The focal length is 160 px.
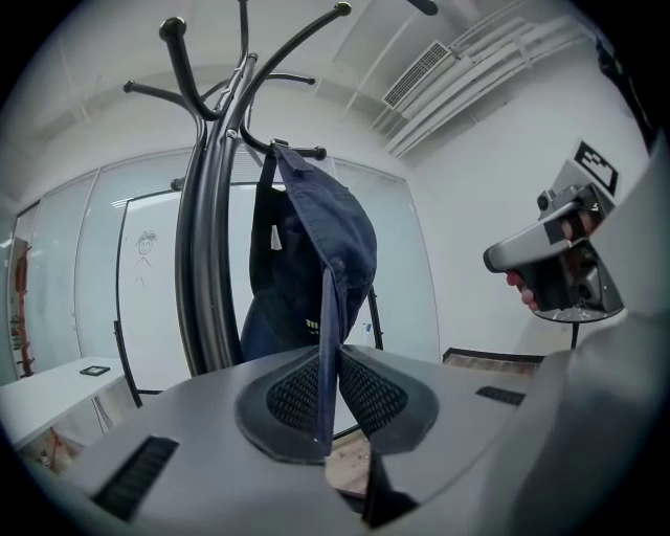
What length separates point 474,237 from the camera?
1340mm

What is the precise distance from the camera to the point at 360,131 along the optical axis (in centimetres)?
161.5

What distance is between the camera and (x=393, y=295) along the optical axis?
1.37 m

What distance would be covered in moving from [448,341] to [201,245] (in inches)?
89.61

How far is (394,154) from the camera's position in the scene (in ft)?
5.91

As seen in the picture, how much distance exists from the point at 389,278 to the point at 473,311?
1082mm

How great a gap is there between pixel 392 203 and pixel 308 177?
1.72m

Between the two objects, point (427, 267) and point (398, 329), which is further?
point (427, 267)

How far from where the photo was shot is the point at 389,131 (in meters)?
1.78

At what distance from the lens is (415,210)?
1771mm

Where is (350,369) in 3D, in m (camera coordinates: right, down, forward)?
(0.010, 0.061, 0.085)

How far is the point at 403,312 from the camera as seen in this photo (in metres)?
1.40

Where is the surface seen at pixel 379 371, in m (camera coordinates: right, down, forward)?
(0.022, 0.051, 0.068)

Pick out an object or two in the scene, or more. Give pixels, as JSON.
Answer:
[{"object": "cap", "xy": [314, 263]}]

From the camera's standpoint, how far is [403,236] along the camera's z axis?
5.177 ft

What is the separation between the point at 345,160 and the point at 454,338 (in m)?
2.33

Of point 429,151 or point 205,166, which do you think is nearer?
point 205,166

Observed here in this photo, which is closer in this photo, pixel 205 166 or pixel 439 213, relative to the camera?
pixel 205 166
